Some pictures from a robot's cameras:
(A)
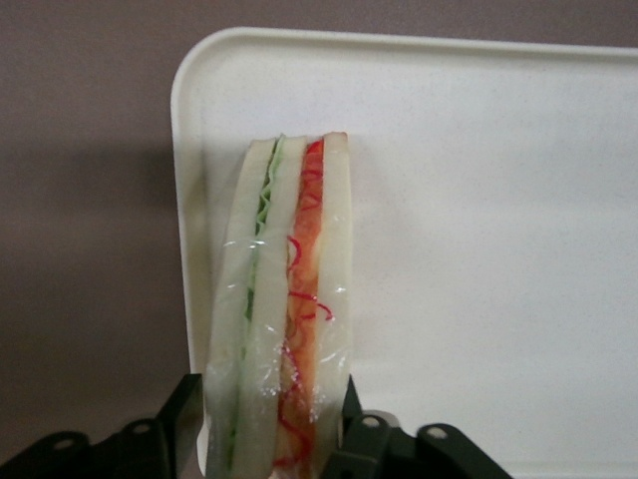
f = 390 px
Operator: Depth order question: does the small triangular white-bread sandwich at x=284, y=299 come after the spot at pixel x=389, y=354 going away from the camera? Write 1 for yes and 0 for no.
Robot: 0
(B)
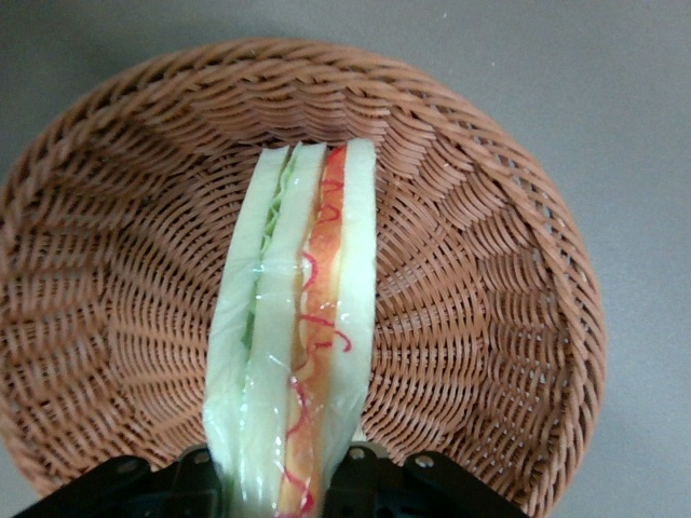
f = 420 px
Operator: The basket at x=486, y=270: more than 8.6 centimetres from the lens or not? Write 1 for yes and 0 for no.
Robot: 1
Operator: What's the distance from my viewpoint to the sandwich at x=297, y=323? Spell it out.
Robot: thirteen centimetres
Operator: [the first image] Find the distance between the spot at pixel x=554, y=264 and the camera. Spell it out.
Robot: twenty-two centimetres
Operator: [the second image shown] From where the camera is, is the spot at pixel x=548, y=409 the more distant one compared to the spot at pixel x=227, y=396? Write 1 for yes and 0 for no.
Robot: 1
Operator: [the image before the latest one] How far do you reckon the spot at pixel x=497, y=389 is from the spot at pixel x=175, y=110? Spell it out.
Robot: twenty-four centimetres
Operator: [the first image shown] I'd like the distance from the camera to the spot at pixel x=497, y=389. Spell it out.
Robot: twenty-four centimetres
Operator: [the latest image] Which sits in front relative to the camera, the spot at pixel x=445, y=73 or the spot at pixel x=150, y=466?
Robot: the spot at pixel x=150, y=466
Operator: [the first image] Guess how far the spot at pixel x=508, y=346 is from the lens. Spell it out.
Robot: twenty-three centimetres
